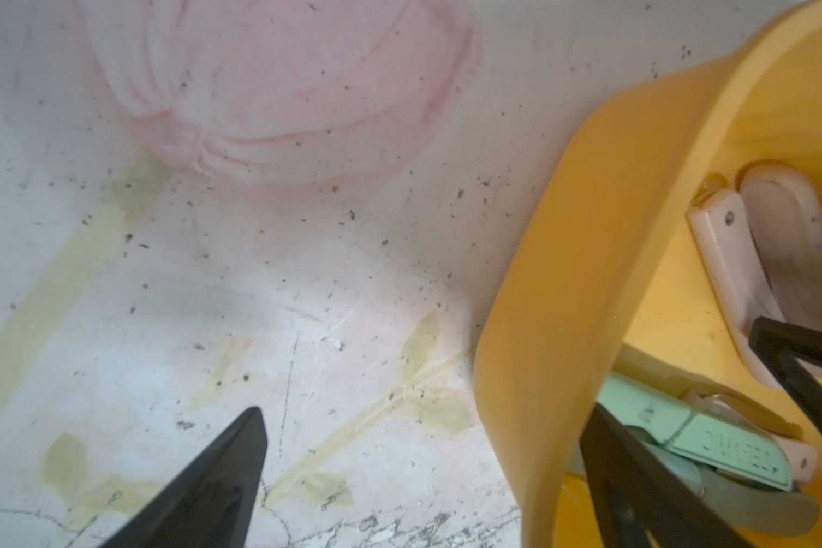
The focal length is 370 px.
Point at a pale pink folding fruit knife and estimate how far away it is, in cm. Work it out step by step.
Pixel: (730, 273)
Endpoints: (718, 300), (768, 283)
Apparent size = √((768 − 718)² + (300 − 283)²) = 53 px
True size ≈ 2.1 cm
Depth = focal length × true size / apparent size = 370 × 2.1 / 53 = 14.7 cm
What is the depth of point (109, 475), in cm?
11.3
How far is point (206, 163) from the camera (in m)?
0.108
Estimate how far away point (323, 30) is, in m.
0.111
